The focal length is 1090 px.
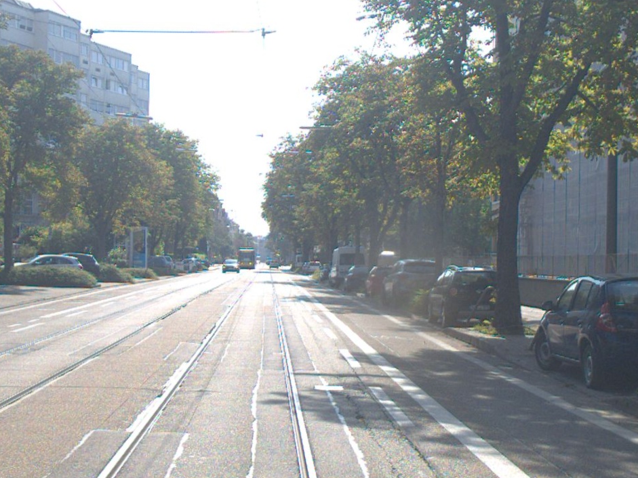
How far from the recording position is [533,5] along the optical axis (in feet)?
68.5

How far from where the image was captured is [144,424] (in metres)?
10.4

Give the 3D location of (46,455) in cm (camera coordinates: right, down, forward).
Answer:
(-212, 161, 843)

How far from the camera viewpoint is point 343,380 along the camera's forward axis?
47.8 feet

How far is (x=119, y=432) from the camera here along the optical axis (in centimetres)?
971

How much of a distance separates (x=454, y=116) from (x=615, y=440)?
17038 millimetres

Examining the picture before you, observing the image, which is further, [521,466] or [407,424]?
[407,424]

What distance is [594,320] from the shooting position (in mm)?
15168

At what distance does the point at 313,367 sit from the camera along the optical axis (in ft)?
52.8

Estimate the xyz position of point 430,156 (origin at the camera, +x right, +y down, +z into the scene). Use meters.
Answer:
(4.20, -2.97, 41.63)

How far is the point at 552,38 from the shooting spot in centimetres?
2131

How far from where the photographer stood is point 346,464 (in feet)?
27.4

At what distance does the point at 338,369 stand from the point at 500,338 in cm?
753

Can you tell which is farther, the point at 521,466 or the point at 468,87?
the point at 468,87

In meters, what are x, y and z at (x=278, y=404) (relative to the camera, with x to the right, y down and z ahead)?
(-0.43, 1.71, 11.78)

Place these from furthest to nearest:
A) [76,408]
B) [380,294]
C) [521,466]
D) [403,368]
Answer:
[380,294] → [403,368] → [76,408] → [521,466]

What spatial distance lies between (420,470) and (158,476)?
195 centimetres

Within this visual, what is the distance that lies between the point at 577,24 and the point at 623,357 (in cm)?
860

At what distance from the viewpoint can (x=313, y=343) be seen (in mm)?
20767

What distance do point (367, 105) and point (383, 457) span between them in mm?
34753

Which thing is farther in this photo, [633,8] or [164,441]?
[633,8]

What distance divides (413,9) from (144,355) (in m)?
9.12

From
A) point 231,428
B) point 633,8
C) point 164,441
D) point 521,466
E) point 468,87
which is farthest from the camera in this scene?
point 468,87
